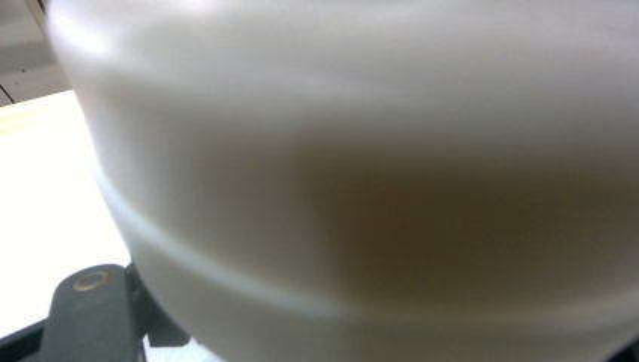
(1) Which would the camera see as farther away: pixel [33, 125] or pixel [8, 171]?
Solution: pixel [33, 125]
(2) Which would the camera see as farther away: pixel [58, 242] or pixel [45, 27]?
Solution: pixel [45, 27]
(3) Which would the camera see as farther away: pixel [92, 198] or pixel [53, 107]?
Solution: pixel [53, 107]
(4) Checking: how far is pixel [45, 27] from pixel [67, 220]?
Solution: approximately 124.4 centimetres
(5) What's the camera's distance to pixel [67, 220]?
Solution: approximately 16.0 centimetres
